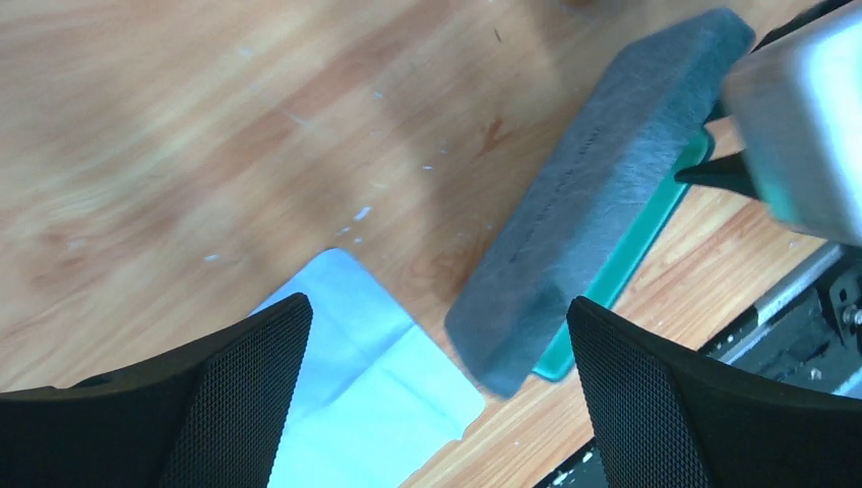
> Sideways move to line up with the light blue cloth at column 387, row 402, please.
A. left 0.03 metres B. right 0.03 metres
A. left 0.03 metres
> would 0.1 metres of forward travel leave the gripper short of the teal tray at column 606, row 289
A. Yes B. No
B. No
> Could you tell me how far to the left or right the teal tray at column 606, row 289 is from the fingers?
A. left 0.09 metres B. right 0.09 metres
B. right 0.09 metres
